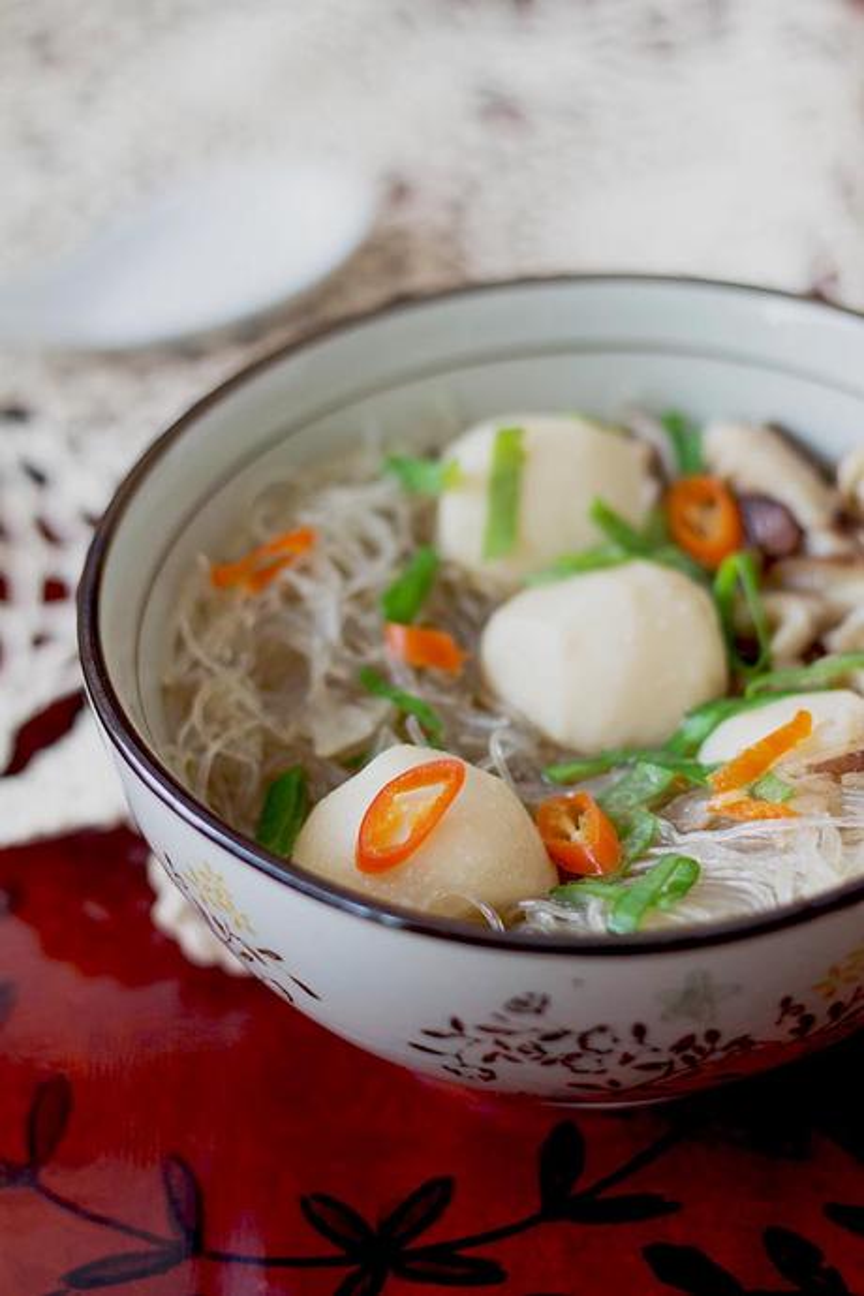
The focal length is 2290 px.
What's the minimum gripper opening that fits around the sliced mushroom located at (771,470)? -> Just about 0.010 m.
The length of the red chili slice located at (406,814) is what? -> My estimate is 0.019 m.
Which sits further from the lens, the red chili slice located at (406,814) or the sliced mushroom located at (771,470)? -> It's the sliced mushroom.
